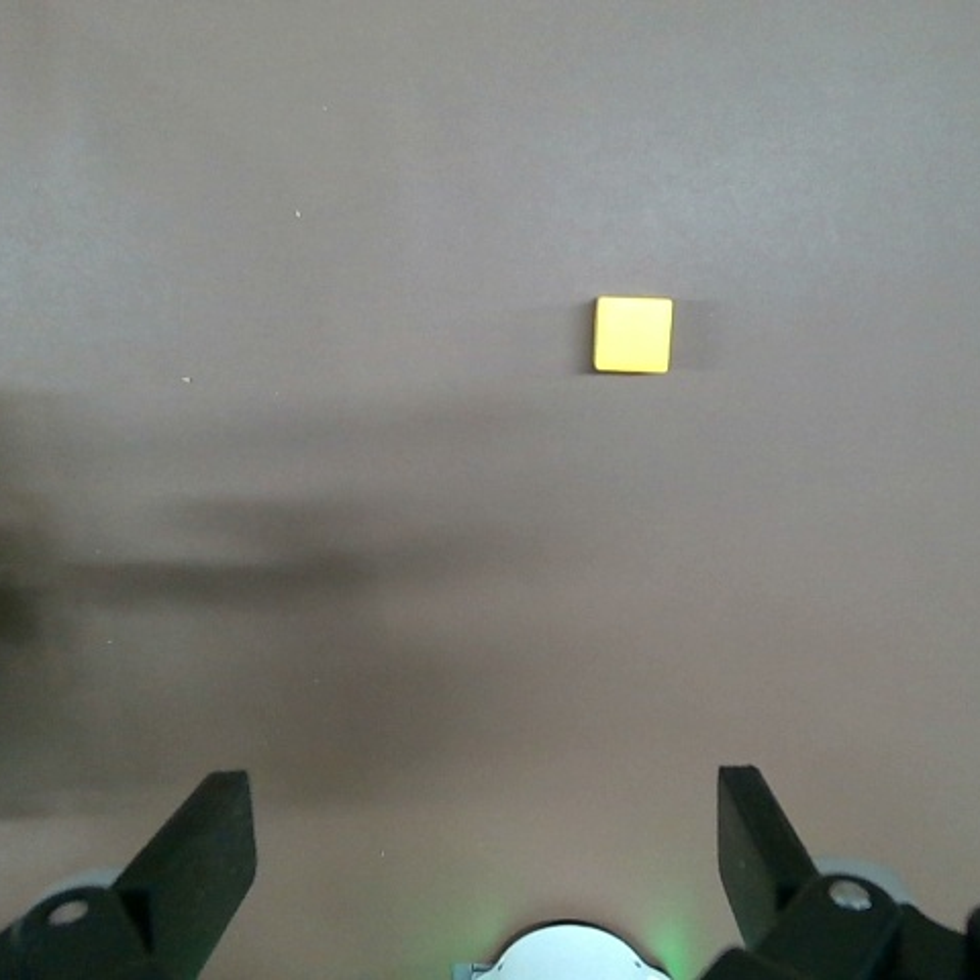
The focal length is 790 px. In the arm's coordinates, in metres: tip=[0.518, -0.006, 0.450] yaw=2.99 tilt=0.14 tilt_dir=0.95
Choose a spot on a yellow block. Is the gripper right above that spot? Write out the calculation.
Yellow block: at (635, 325)
Going straight down, the gripper lands at: (554, 431)
Offset right in the picture ≈ 0.058 m
Offset up in the picture ≈ 0.080 m
Picture right, in the arm's axes = (cos(yaw), sin(yaw)) = (cos(2.99), sin(2.99)) = (-0.989, 0.151)
Picture up, in the arm's axes = (-sin(yaw), cos(yaw)) = (-0.151, -0.989)
Move = offset right × picture right + offset up × picture up = 0.058 × (-0.989, 0.151) + 0.080 × (-0.151, -0.989) = (-0.069, -0.070) m
New position = tip + move = (0.518, -0.006) + (-0.069, -0.070) = (0.449, -0.076) m
Distance to move = √((-0.069)² + (-0.070)²) = 0.098 m
Lined up (within 0.02 m)? 0.098 ≥ 0.02, so no
